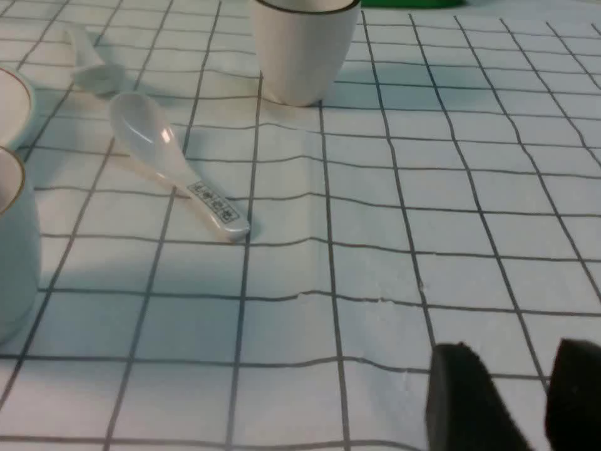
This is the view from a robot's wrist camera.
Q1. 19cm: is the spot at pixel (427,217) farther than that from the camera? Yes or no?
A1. Yes.

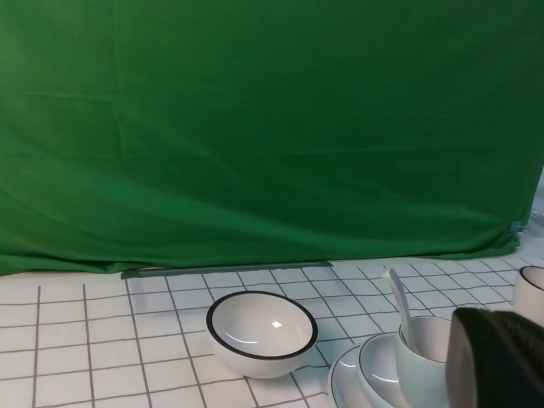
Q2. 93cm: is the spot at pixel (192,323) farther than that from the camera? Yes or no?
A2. No.

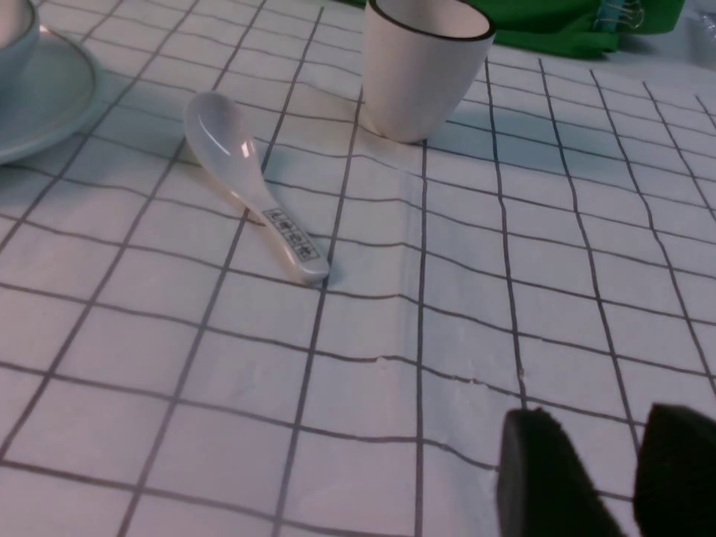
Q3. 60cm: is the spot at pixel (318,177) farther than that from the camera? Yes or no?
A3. No.

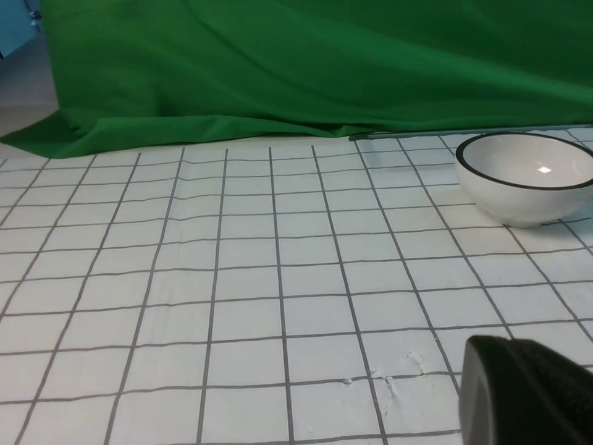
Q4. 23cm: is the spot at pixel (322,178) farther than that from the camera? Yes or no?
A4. Yes.

